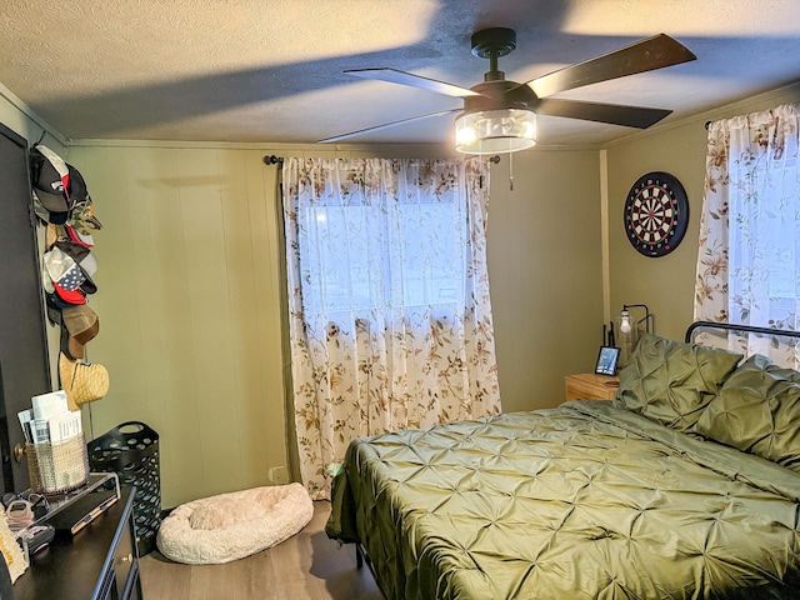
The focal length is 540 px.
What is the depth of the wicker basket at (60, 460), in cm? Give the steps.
Opposite edges: (28, 472), (88, 459)
Actual size ≈ 20.3 cm
Size in pixels = √((88 - 28)² + (472 - 459)²) = 61 px
Distance = focal length · actual size / size in pixels = 540 · 20.3 / 61 = 179.7 cm
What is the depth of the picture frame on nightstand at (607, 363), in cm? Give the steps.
Opposite edges: (610, 346), (604, 375)
Actual size ≈ 21.4 cm
Size in pixels = √((610 - 604)² + (375 - 346)²) = 30 px
Distance = focal length · actual size / size in pixels = 540 · 21.4 / 30 = 385.2 cm
